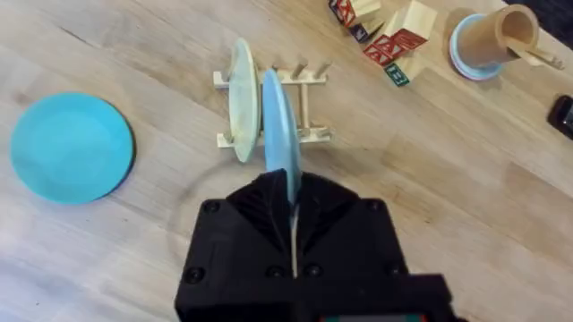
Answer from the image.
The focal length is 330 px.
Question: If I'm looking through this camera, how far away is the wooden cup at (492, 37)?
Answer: Its depth is about 351 mm.

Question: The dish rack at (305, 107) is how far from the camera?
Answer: Around 378 mm.

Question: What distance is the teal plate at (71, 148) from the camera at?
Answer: About 338 mm.

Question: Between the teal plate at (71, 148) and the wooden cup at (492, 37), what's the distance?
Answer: They're about 460 mm apart.

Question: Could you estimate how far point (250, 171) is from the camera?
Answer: About 374 mm from the camera.

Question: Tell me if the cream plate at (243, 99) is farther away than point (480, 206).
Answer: No

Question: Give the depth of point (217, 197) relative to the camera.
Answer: Roughly 368 mm.

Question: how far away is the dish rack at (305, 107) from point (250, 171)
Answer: About 97 mm apart.

